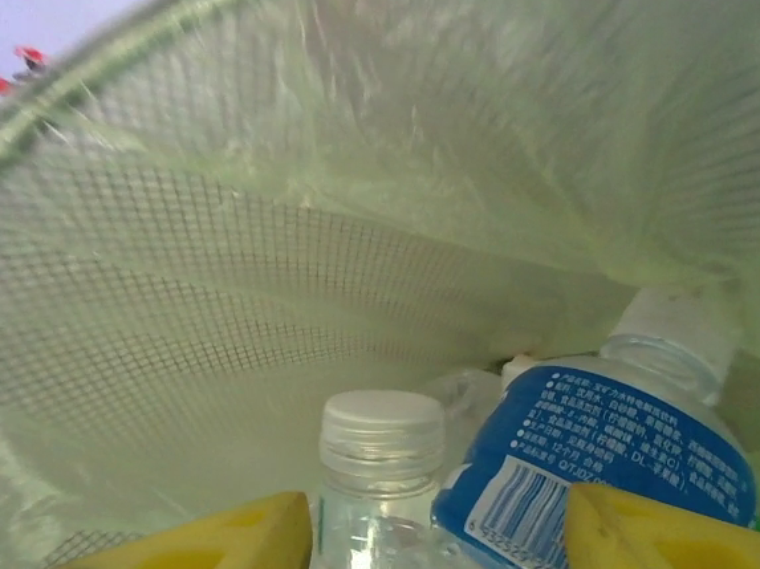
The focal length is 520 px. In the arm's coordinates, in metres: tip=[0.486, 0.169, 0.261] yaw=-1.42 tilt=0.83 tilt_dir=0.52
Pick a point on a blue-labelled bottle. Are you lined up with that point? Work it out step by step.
Blue-labelled bottle: at (610, 455)
Going straight down, the gripper lands at: (473, 506)
Gap right in the picture ~ 0.029 m
Gap up in the picture ~ 0.010 m
Picture right, in the arm's axes = (cos(yaw), sin(yaw)) = (cos(-1.42), sin(-1.42)) = (0.150, -0.989)
Picture up, in the arm's axes = (-sin(yaw), cos(yaw)) = (0.989, 0.150)
Move = gap right * picture right + gap up * picture up = 0.029 * (0.150, -0.989) + 0.010 * (0.989, 0.150) = (0.014, -0.027) m
Target = tip + move = (0.486, 0.169) + (0.014, -0.027) = (0.500, 0.142) m
Distance to move = sqrt(0.014**2 + (-0.027)**2) = 0.030 m
Lined up (within 0.02 m)? 0.030 >= 0.02, so no
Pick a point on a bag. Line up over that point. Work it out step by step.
Bag: at (464, 150)
Going straight down, the gripper lands at: (473, 506)
Gap right in the picture ~ 0.010 m
Gap up in the picture ~ 0.070 m
Picture right, in the arm's axes = (cos(yaw), sin(yaw)) = (cos(-1.42), sin(-1.42)) = (0.150, -0.989)
Picture up, in the arm's axes = (-sin(yaw), cos(yaw)) = (0.989, 0.150)
Move = gap right * picture right + gap up * picture up = 0.010 * (0.150, -0.989) + 0.070 * (0.989, 0.150) = (0.071, 0.001) m
Target = tip + move = (0.486, 0.169) + (0.071, 0.001) = (0.557, 0.170) m
Distance to move = sqrt(0.071**2 + 0.001**2) = 0.071 m
Already lined up (within 0.02 m)? 0.071 >= 0.02, so no
